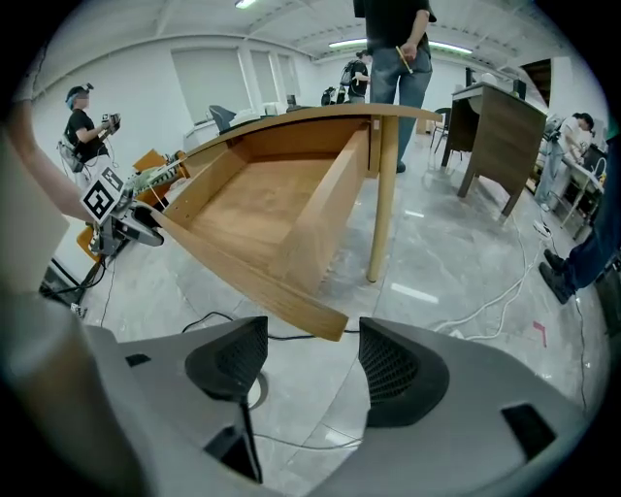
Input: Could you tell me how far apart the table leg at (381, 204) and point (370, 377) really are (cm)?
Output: 30.7 centimetres
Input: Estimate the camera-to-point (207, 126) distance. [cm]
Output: 158.6 centimetres
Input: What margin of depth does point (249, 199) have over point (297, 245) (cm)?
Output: 15.5 centimetres
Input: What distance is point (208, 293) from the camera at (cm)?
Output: 50.5 centimetres
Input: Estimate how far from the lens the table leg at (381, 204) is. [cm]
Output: 29.1 centimetres
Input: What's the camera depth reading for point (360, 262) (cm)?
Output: 50.5 centimetres
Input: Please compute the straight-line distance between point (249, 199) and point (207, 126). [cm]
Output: 261.9 centimetres
